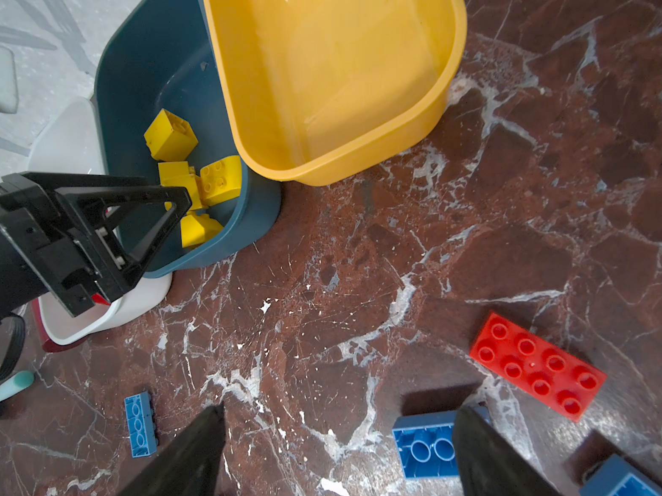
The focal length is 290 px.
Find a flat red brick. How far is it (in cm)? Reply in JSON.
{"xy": [537, 366], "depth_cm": 17.3}
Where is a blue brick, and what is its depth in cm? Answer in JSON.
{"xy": [422, 444], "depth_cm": 19.9}
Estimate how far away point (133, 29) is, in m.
0.288
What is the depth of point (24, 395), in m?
0.480
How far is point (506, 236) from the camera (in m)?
0.199
